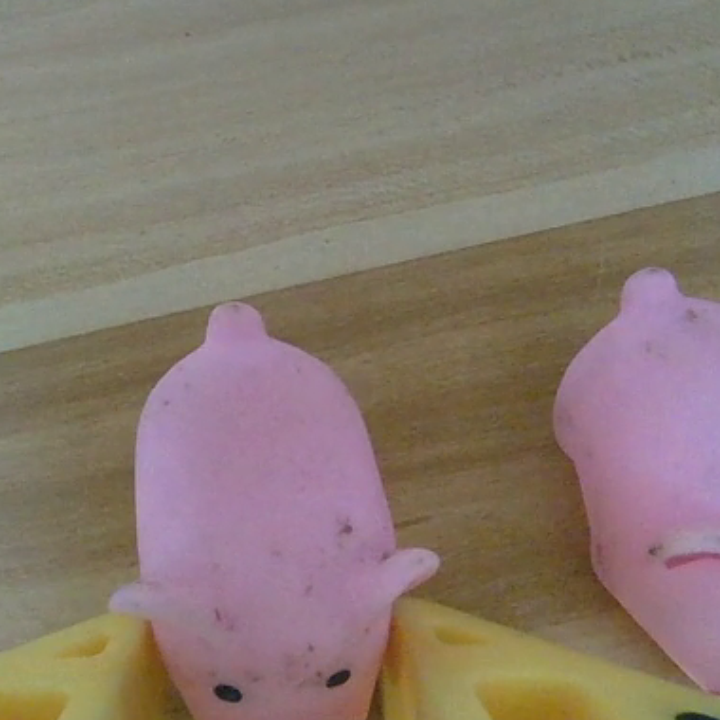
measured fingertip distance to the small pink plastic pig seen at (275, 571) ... 1.0 inches.
